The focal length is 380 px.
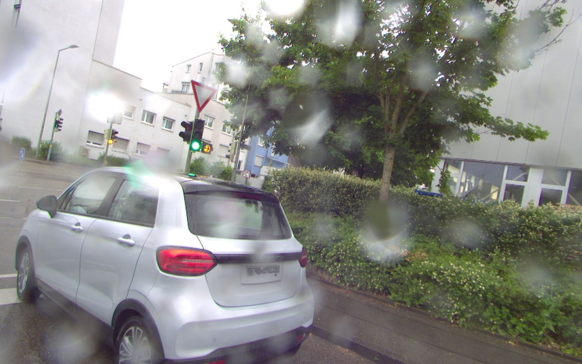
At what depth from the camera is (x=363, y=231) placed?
7.79 metres

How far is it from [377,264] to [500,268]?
75.7 inches

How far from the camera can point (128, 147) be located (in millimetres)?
38179

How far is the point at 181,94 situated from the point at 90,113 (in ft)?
42.3

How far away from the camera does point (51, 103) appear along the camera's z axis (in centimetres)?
3096

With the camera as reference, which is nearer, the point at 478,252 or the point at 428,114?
the point at 478,252

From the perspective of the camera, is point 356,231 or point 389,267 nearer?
point 389,267

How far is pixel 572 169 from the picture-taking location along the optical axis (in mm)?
14151

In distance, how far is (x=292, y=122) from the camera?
49.7ft

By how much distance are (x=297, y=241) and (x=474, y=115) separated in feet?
17.9

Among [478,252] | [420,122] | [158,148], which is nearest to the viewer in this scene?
[478,252]

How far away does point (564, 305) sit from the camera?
4.96m

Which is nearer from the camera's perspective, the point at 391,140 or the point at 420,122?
the point at 391,140

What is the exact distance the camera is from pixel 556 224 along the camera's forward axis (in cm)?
631

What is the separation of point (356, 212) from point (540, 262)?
392 cm

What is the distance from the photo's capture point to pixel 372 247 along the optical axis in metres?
6.85

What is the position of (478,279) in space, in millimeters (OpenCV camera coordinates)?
(2606, 1301, 5435)

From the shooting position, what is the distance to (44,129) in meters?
30.8

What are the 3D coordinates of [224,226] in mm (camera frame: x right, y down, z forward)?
(-712, 461, 4101)

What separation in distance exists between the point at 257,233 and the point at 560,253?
5.51 meters

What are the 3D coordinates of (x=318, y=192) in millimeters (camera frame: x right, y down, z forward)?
(700, 276, 10121)

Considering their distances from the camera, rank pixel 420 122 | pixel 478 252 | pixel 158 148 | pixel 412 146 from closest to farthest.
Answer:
pixel 478 252
pixel 412 146
pixel 420 122
pixel 158 148

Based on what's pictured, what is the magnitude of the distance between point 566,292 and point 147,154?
4026cm
